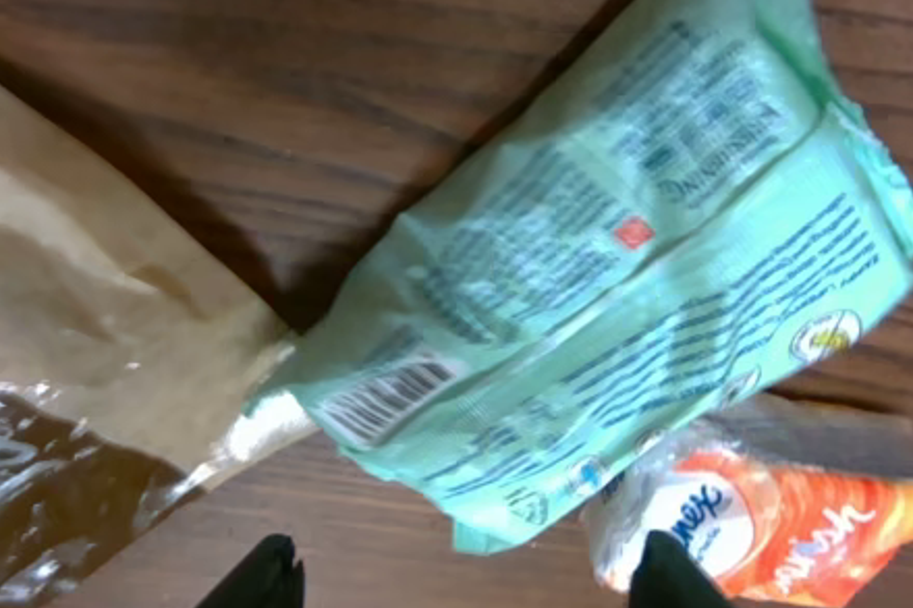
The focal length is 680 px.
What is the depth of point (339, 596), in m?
0.20
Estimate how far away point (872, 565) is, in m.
0.16
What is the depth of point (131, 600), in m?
0.20
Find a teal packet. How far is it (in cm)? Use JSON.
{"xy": [665, 245], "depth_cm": 11.4}
